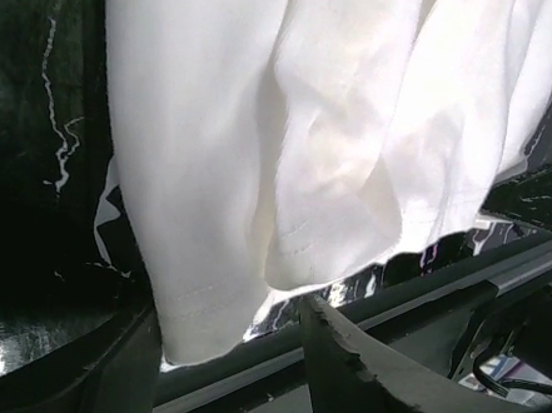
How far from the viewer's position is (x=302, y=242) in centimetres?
13.8

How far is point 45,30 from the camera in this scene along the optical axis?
9.6cm

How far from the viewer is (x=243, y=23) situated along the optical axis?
11.7 cm

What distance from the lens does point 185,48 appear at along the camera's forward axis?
0.359 feet

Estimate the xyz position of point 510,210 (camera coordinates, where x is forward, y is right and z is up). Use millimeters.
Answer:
(255, 117, -3)

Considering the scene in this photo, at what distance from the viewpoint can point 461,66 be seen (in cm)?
17.4

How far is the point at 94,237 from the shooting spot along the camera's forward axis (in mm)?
123

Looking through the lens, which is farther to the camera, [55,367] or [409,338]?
[409,338]

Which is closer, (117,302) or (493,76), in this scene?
(117,302)

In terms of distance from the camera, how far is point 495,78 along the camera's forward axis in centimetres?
18.5

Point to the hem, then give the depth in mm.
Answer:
(208,317), 139 mm

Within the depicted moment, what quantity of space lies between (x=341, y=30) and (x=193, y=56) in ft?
0.141

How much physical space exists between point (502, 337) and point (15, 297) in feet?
1.254

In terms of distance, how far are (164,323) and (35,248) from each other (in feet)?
0.133

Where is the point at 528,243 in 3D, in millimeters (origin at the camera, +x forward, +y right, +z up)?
(396, 197, -30)

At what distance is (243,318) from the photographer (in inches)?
5.82

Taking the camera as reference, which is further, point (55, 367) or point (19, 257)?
point (19, 257)
